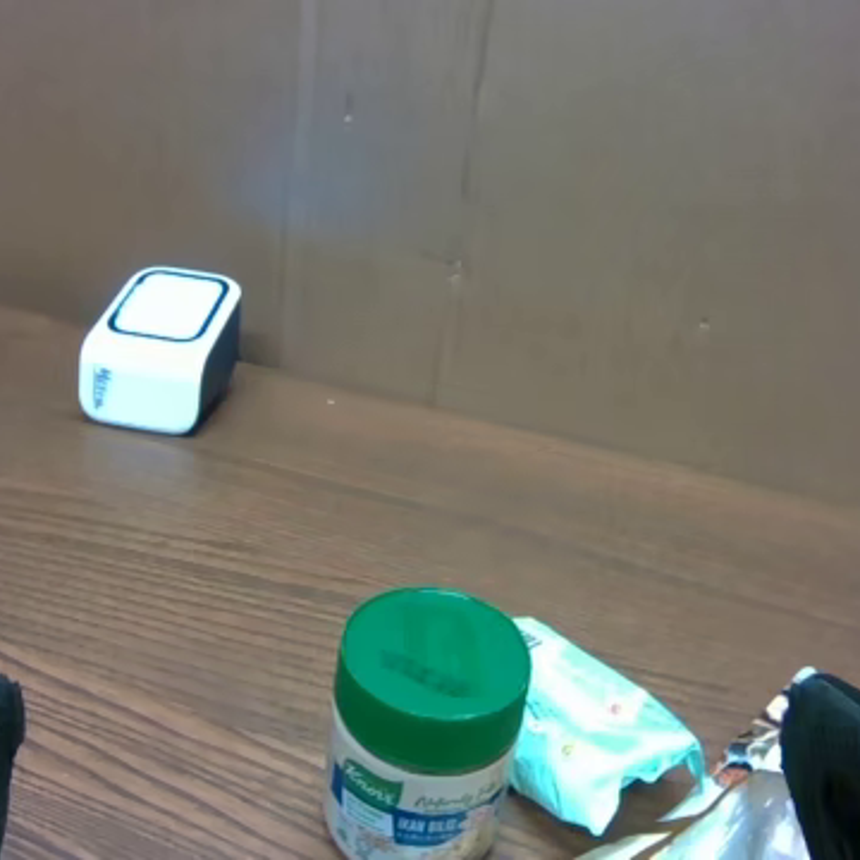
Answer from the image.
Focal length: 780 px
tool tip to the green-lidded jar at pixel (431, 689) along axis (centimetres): 11.5
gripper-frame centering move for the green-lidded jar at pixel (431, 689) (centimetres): right 0.4 / down 10.5
